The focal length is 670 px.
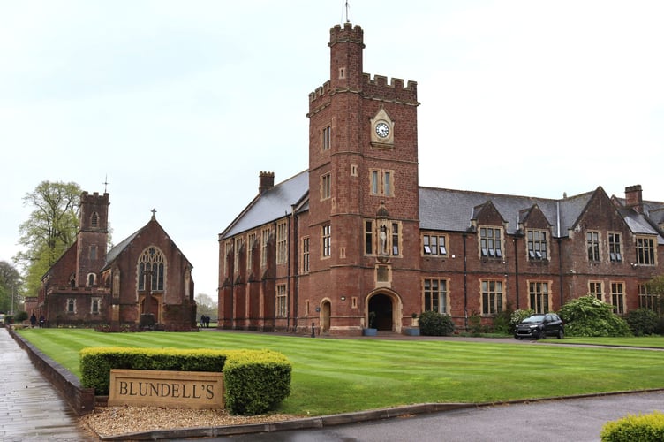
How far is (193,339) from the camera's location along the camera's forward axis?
114 feet

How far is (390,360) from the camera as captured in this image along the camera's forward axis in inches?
860

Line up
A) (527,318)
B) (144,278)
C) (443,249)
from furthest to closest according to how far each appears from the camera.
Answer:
(144,278) > (443,249) > (527,318)

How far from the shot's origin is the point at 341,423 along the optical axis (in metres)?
12.7

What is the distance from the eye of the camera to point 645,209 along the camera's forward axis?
62875mm

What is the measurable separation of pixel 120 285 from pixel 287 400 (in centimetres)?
5830

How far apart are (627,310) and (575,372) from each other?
4024 cm

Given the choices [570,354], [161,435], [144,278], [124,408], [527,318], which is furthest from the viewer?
[144,278]

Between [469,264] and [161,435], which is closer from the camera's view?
[161,435]

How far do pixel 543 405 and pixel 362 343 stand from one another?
18399 mm

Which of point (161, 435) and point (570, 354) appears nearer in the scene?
point (161, 435)

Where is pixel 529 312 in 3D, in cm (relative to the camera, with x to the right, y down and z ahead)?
(1451, 672, 4891)

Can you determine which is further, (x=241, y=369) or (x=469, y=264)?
(x=469, y=264)

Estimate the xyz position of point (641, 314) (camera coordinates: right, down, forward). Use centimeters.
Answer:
(2408, 725, 5175)

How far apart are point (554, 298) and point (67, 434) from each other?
47.3m

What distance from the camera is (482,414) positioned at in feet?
44.0

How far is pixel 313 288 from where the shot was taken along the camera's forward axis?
47.7m

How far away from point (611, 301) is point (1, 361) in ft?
147

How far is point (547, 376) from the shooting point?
17516mm

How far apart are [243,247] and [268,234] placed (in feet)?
22.2

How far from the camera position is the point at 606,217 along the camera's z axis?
54531 millimetres

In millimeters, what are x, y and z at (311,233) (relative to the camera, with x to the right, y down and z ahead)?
(-1520, 938, 48719)

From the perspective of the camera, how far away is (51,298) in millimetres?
68812
